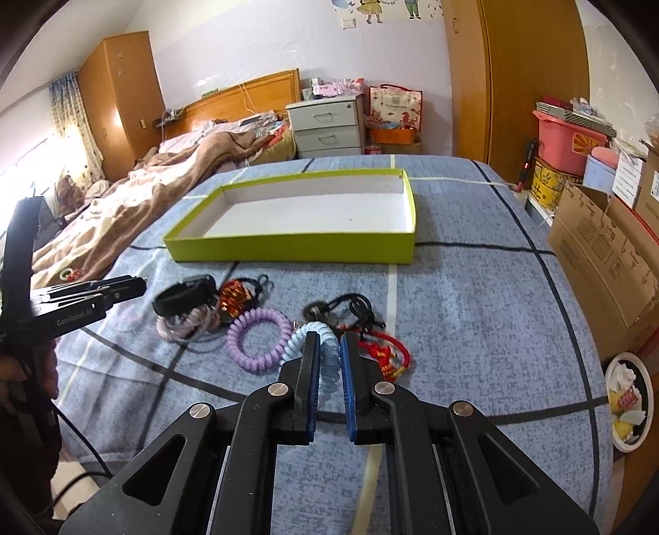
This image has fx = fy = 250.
Input: At what distance from the camera does the round pendant @ (316, 310) appear? (Unit: millimeters) Answer in a sentence.
Output: The camera is 184 mm from the round pendant @ (316, 310).
Input: Depth order question: does pixel (307, 287) come after pixel (189, 386) going away from the camera?
Output: Yep
Input: Roughly how far is the round pendant @ (316, 310) from pixel (237, 263) in the actual scene? (Unit: millimeters) Tell me briefly.
Output: Looks like 115 mm.
Input: What's the camera depth reading for pixel (237, 263)? (Unit: millimeters) Tell me briefly.
Output: Depth: 251 mm.
Input: Determine whether pixel (351, 110) is positioned at a distance of less than 500 mm from the camera.
Output: Nope
Input: Are the camera and pixel (286, 359) more than 200 mm apart?
Output: Nope
